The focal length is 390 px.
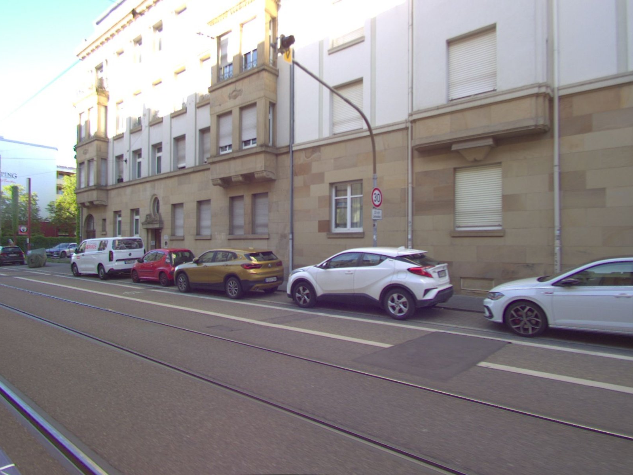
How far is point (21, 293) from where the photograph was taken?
12219 millimetres

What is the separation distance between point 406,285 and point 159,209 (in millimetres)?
17409

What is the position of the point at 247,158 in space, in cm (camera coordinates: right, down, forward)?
(-292, -322, 1637)

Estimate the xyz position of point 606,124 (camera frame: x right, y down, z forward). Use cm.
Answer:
(682, -259, 986)

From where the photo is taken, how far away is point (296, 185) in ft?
51.5

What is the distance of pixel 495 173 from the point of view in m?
11.5

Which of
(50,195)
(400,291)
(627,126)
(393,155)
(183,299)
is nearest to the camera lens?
(400,291)

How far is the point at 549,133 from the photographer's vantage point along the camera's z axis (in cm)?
1054

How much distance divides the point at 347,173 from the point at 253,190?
485 cm

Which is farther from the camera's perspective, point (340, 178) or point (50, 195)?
point (50, 195)

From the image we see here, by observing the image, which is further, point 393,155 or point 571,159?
point 393,155

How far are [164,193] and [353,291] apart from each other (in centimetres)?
1584

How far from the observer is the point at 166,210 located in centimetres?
2154

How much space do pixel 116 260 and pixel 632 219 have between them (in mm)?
18280

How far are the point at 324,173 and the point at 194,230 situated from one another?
8517 mm

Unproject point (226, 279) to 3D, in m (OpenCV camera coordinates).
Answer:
(-2.82, 1.26, 12.09)

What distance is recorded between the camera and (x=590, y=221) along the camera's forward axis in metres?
10.0

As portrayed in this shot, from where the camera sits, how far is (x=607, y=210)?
9.82m

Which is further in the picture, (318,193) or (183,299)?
(318,193)

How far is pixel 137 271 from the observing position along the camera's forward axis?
53.3 ft

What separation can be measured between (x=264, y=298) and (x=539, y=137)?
28.5 ft

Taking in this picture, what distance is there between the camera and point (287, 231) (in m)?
15.9

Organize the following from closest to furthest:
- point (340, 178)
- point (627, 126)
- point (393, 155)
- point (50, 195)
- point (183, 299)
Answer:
1. point (627, 126)
2. point (183, 299)
3. point (393, 155)
4. point (340, 178)
5. point (50, 195)
